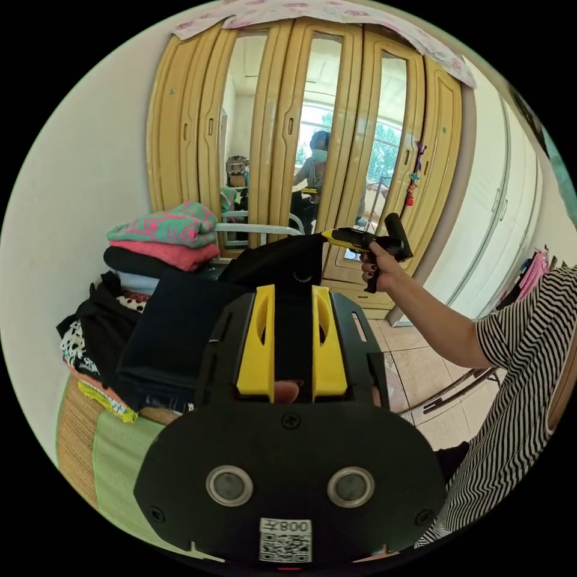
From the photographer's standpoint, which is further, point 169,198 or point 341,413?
point 169,198

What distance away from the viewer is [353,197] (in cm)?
101.6

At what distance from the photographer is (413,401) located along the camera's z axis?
1222 millimetres

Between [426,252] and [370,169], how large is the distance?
40.32 inches

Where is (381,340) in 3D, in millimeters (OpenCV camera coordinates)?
(1014, 535, 1732)

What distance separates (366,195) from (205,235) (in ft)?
3.76

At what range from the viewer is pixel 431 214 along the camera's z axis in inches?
41.66

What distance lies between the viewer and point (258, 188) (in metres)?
0.87

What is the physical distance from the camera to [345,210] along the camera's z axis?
1.07 meters

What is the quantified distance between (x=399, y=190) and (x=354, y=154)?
433mm

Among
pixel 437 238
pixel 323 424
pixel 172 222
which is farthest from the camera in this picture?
pixel 437 238

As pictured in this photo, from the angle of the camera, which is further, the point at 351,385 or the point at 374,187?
the point at 374,187

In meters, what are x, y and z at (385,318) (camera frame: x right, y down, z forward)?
(1.222, 0.322, 2.010)

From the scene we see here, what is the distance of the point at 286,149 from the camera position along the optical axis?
720 mm

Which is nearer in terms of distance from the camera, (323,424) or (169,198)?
(323,424)

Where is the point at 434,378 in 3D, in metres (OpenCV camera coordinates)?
(1.669, 0.996, 1.409)

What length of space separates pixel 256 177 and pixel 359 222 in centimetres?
84.9

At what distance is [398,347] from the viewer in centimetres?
168.9

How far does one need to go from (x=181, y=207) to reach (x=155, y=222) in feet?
0.83

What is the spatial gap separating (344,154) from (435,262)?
130.5cm

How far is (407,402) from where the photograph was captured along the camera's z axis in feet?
3.99

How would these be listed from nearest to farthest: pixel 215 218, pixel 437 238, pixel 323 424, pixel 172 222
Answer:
pixel 323 424 < pixel 172 222 < pixel 215 218 < pixel 437 238

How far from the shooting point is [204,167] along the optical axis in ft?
2.48
